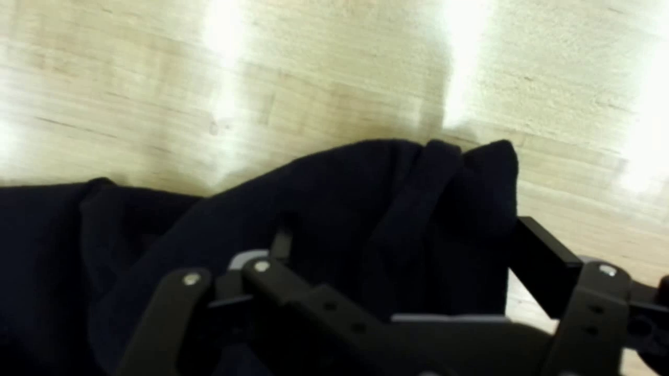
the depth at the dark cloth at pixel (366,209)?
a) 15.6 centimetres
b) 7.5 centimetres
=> a)
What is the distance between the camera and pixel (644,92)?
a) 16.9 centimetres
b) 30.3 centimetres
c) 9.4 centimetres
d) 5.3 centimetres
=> a)
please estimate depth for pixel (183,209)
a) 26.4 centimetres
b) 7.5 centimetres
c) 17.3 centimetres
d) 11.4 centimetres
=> c)
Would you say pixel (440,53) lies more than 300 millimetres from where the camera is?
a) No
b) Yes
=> a)
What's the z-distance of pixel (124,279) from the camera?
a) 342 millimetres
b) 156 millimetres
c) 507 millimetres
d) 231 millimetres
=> b)
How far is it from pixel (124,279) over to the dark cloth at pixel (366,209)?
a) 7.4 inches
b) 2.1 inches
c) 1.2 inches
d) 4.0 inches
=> d)
